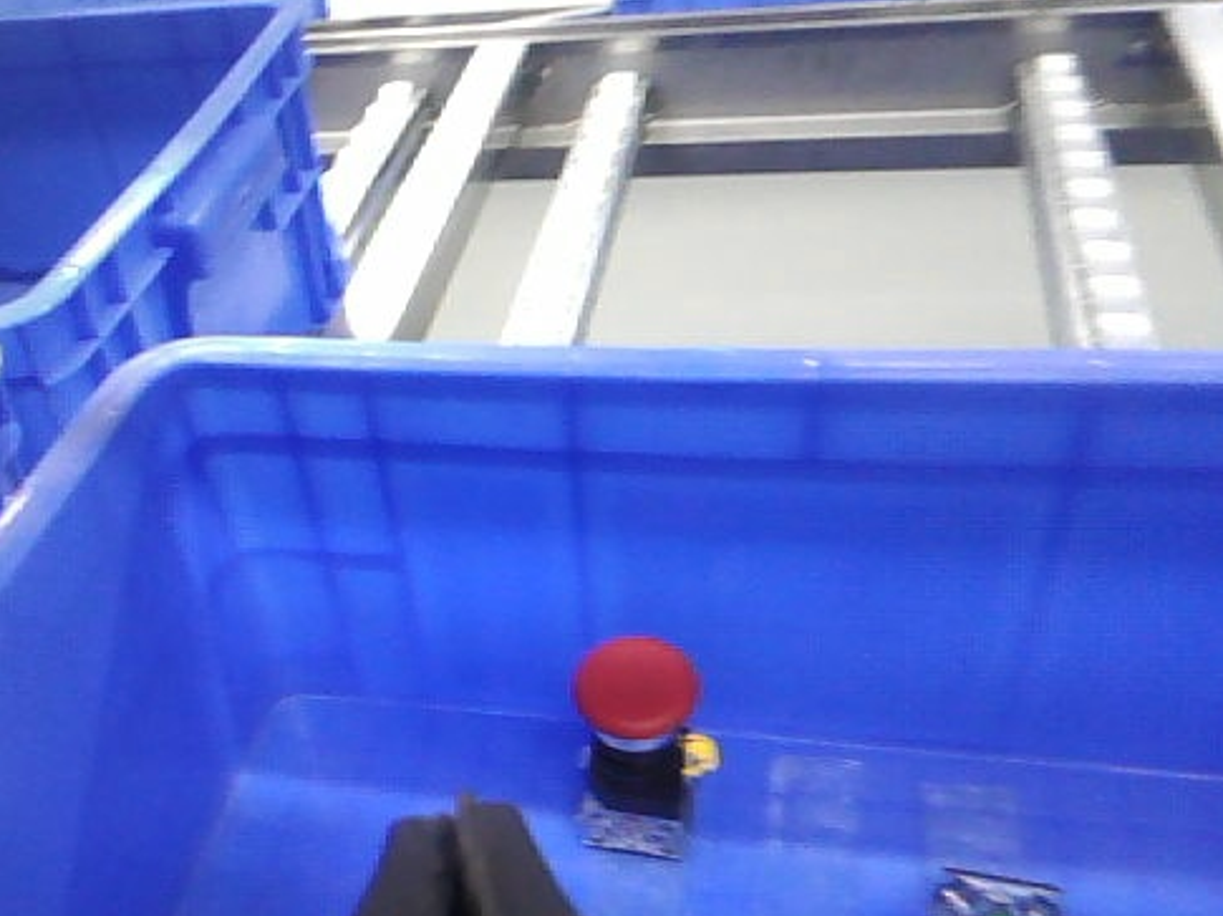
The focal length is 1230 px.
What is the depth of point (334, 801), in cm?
44.2
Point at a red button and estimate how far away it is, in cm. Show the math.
Location: (634, 680)
Edges: (576, 687), (699, 687)
Size in the image = 699 - 576 = 123 px
Real size ≈ 3.6 cm
Distance from the camera = focal length · real size / size in the image = 1230 · 3.6 / 123 = 36.0 cm
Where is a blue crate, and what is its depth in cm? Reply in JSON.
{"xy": [286, 606], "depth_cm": 44.6}
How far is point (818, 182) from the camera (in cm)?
91.9
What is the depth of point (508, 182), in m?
0.924
